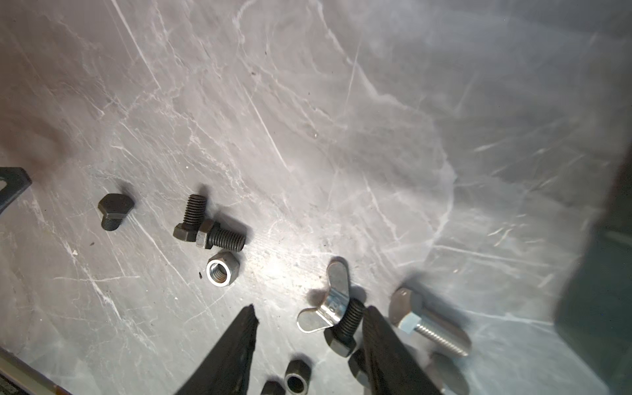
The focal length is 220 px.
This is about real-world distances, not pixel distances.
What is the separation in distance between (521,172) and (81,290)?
1.376ft

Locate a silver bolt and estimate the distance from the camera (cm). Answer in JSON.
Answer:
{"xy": [427, 328], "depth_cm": 14.2}

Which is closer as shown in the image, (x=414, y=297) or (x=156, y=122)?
(x=414, y=297)

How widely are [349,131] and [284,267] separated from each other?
111 mm

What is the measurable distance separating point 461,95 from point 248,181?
0.506 ft

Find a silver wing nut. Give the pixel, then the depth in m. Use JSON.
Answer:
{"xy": [325, 308], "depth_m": 0.159}

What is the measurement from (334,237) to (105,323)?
0.284 metres

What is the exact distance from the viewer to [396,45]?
13.7 cm

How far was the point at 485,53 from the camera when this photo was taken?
126 mm

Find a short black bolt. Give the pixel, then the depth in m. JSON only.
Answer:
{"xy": [347, 321], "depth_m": 0.160}

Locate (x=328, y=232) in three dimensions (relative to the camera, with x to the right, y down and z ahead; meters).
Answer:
(0.014, 0.028, 0.166)

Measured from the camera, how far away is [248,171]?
0.175m

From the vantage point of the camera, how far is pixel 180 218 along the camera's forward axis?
19.9 cm

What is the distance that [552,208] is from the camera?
0.129 metres

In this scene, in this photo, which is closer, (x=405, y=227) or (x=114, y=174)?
(x=405, y=227)

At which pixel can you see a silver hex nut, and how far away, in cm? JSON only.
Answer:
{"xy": [222, 272], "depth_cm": 18.6}

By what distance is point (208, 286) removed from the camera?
7.99 inches

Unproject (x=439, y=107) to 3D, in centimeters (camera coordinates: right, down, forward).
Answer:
(8.1, -4.9, 13.6)

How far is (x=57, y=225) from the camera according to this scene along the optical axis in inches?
9.66

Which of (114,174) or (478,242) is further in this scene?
(114,174)

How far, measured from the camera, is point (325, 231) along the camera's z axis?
167mm
